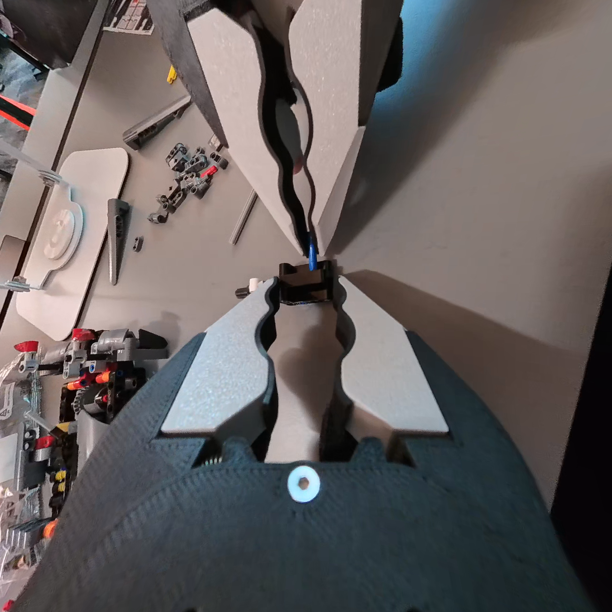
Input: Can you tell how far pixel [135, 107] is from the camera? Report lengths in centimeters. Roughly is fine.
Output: 30 cm
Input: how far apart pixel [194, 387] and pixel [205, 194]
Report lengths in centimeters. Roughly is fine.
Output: 20 cm
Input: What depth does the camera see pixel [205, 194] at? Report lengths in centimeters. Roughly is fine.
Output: 22 cm
